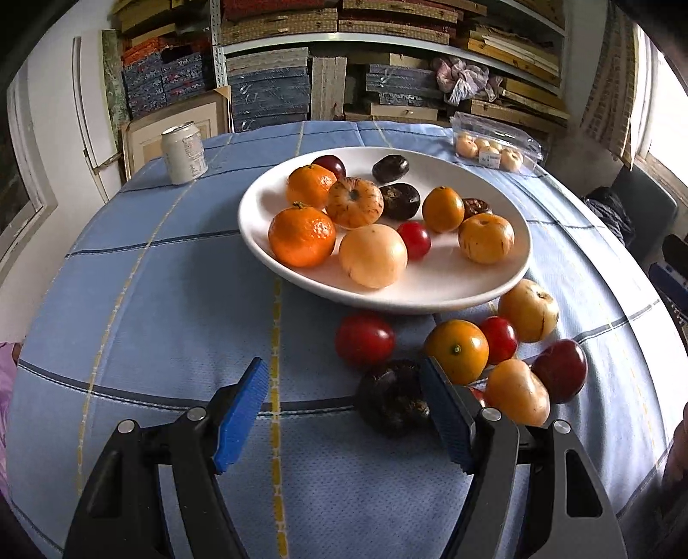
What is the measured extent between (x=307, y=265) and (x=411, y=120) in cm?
131.1

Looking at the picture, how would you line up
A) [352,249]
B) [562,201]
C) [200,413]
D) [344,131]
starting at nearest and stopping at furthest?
[200,413] → [352,249] → [562,201] → [344,131]

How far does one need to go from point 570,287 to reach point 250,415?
0.289 m

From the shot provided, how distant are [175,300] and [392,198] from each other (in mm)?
205

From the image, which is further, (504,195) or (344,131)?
(344,131)

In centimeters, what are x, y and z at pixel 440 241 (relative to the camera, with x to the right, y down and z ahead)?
(8.1, -4.4, 21.5)

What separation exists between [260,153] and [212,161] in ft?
0.296

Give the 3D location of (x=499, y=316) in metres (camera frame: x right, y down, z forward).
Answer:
(0.105, 0.016, 0.159)

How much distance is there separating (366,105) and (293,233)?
4.283ft

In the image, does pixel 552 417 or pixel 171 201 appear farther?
pixel 171 201

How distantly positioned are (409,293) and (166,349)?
0.572 feet

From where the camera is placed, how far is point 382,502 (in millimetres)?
100

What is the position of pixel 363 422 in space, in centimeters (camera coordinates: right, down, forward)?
(0.9, 7.0, 12.9)

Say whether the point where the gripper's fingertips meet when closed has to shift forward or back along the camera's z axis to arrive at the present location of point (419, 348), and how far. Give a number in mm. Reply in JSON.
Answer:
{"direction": "forward", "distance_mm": 28}

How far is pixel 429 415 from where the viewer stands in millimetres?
115

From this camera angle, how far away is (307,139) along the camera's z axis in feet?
1.393

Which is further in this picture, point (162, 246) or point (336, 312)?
point (162, 246)

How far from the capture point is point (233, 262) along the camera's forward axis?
0.209 meters

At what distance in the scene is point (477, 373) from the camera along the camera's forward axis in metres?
0.120

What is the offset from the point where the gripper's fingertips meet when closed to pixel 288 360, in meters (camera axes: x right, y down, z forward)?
(-0.034, 0.006, 0.023)

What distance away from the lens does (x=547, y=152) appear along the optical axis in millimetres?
1116

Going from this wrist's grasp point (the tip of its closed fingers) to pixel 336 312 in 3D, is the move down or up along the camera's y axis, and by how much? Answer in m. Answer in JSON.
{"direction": "up", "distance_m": 0.021}

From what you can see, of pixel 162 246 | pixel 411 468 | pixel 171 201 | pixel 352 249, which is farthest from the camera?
pixel 171 201

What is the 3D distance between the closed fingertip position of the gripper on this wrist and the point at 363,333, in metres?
0.017

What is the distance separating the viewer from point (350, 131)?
0.456 m

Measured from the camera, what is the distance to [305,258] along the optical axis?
0.168 meters

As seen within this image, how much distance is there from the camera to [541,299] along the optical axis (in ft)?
0.457
